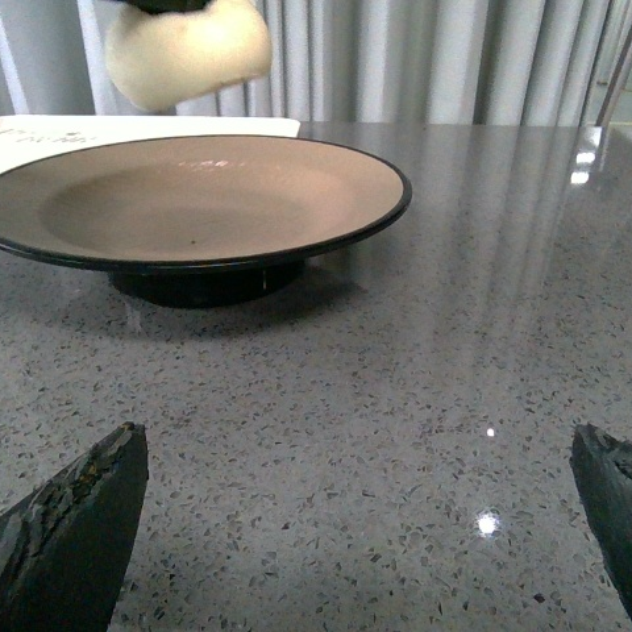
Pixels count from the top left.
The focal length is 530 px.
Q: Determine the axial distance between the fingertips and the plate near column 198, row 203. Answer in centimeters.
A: Approx. 25 centimeters
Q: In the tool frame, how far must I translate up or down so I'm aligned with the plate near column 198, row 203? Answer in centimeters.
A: Down 3 centimeters
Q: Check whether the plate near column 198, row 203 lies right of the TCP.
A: No
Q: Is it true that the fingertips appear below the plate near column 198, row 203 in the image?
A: Yes
